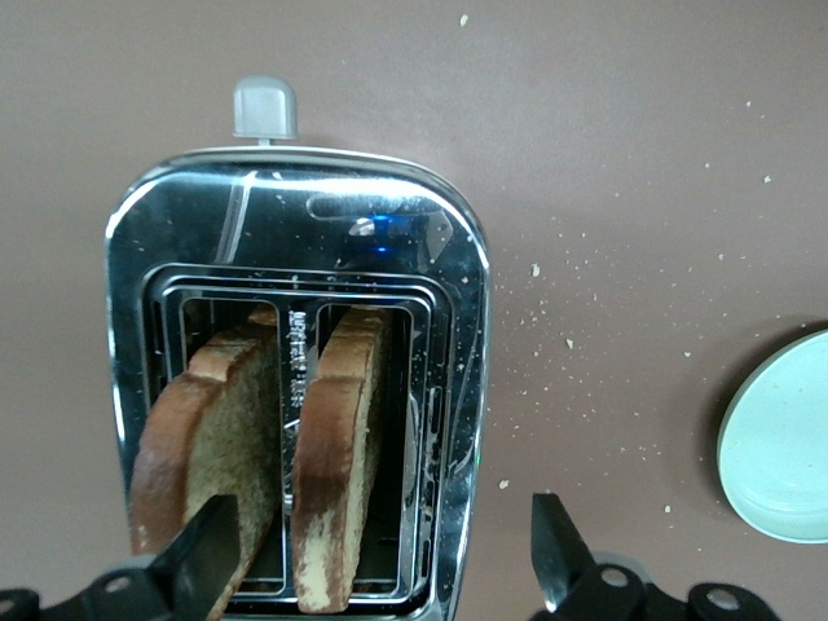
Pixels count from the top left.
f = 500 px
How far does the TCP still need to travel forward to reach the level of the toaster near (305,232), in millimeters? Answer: Roughly 25 mm ahead of the tips.
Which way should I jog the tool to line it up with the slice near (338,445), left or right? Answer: Should be left.
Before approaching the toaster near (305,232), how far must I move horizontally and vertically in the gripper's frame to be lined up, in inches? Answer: You'd move 1.2 in left and 3.6 in up.
